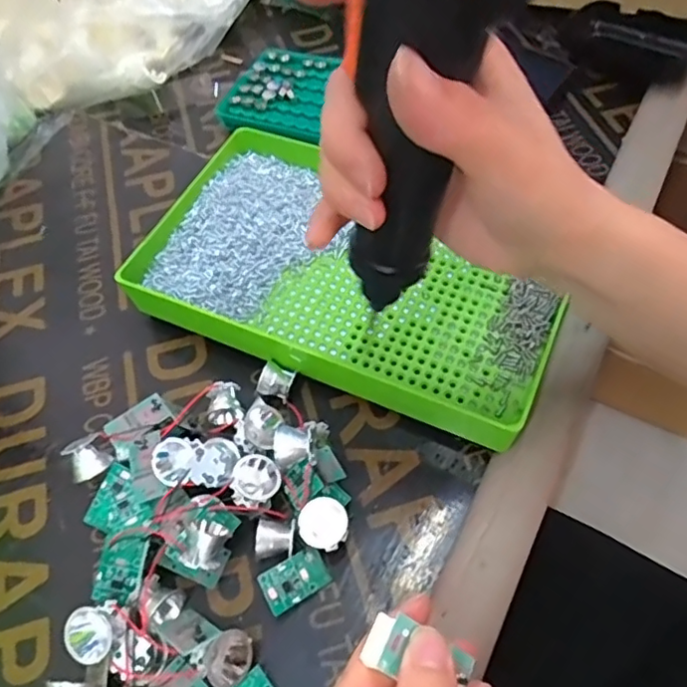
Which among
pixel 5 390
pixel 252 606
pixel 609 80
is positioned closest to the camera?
pixel 252 606

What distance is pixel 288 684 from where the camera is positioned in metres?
0.27

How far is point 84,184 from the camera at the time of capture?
0.45m

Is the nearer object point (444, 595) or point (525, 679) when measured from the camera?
point (444, 595)

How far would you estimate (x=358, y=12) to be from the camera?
0.595 feet

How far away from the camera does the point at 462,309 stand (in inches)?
13.89

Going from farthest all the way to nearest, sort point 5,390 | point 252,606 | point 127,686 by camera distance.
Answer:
point 5,390 > point 252,606 > point 127,686

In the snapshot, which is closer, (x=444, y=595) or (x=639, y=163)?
(x=444, y=595)

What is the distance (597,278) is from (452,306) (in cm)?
11.8

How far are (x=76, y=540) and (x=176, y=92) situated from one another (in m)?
0.36

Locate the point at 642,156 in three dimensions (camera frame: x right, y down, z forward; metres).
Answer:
(0.232, -0.145, 0.464)

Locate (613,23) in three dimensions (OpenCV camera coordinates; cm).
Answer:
(21.3, -25.3, 47.3)

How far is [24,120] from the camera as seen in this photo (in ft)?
1.56

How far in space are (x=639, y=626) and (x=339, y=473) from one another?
0.796 feet

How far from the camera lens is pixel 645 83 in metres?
0.45

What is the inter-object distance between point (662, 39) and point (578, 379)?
300mm

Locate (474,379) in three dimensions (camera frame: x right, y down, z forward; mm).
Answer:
(72, 20, 329)

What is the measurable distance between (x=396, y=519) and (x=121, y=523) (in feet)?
0.44

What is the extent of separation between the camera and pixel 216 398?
0.33m

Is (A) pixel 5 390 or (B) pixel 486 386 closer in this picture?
(B) pixel 486 386

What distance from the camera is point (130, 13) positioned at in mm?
467

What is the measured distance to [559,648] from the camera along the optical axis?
1.291ft

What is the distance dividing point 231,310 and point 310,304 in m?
0.05
